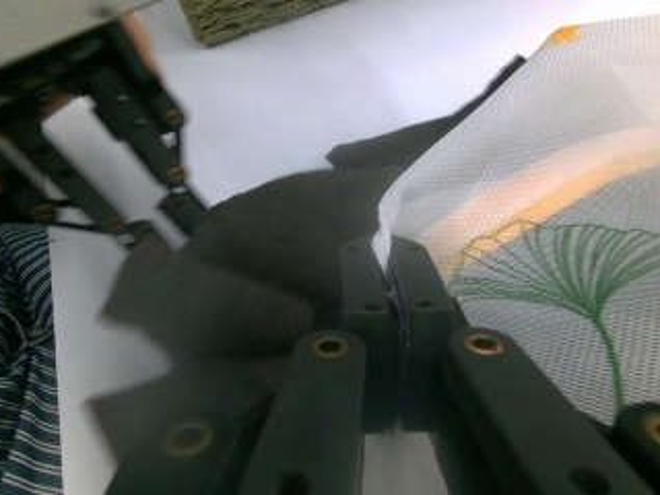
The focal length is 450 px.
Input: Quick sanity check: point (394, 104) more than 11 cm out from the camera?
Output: yes
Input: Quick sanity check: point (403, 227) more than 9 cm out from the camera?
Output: yes
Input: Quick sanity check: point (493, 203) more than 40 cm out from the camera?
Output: no
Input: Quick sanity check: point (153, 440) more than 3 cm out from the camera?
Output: yes
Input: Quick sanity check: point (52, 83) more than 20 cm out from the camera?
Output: no
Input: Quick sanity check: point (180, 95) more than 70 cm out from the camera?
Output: no
